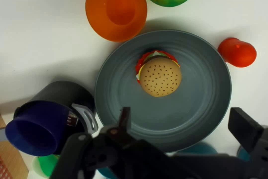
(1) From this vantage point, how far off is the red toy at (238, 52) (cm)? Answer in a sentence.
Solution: Relative to the camera, the red toy at (238, 52) sits at a depth of 28.6 centimeters.
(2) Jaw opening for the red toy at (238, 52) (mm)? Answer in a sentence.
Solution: The width across the red toy at (238, 52) works out to 40 millimeters.
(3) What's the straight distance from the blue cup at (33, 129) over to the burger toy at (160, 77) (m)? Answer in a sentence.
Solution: In the real scene, the blue cup at (33, 129) and the burger toy at (160, 77) are separated by 0.236 meters, point to point.
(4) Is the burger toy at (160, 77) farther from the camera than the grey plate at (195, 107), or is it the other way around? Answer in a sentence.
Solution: Ranking the burger toy at (160, 77) and the grey plate at (195, 107) by depth, the farther comes out as the grey plate.
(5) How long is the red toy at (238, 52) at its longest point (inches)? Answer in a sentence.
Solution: The object referred to as the red toy at (238, 52) is roughly 2.7 inches long.
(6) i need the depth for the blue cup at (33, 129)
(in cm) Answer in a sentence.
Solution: Seen from the camera, the blue cup at (33, 129) lies at a depth of 31.5 centimeters.
